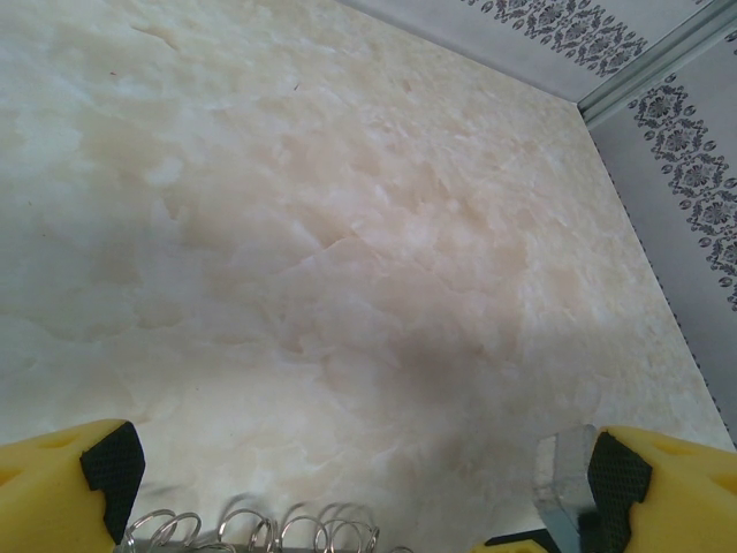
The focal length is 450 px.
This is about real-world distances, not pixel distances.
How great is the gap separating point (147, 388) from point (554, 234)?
0.42 metres

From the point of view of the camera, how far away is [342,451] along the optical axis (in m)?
0.25

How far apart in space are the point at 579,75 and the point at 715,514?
2.440 feet

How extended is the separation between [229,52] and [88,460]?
1.030ft

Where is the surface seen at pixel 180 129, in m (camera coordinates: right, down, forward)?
(-0.109, -0.091, 0.273)

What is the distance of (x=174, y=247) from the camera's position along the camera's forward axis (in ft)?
0.79

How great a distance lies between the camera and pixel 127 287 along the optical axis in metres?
0.22

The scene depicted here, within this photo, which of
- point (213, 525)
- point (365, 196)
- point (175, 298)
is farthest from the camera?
point (365, 196)

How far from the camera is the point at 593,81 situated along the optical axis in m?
0.69

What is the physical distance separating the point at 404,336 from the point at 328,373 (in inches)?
2.63

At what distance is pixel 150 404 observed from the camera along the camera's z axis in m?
0.20

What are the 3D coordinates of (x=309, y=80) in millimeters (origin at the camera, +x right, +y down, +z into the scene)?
(-41, -158, 357)

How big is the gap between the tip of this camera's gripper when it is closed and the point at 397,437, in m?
0.19

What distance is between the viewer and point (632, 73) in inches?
26.44

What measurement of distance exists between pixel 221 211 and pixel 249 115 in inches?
3.25

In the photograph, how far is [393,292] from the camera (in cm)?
31.6

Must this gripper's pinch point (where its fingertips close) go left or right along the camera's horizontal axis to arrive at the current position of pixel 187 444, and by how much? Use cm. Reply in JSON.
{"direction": "left", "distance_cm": 8.1}

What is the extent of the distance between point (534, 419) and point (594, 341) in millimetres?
141

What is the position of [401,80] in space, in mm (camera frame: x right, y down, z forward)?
(39, -191, 431)

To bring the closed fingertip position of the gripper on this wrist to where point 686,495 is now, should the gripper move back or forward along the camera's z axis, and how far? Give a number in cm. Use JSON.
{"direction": "back", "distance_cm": 2.6}

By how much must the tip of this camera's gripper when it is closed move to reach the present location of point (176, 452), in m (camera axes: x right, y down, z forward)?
(-0.084, 0.044, 0.110)

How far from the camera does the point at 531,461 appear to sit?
0.33 metres

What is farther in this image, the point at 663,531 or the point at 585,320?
the point at 585,320

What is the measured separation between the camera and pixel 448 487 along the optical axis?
277 millimetres

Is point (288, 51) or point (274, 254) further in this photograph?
point (288, 51)

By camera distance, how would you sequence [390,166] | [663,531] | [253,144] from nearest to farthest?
[663,531] < [253,144] < [390,166]

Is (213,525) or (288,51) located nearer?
(213,525)
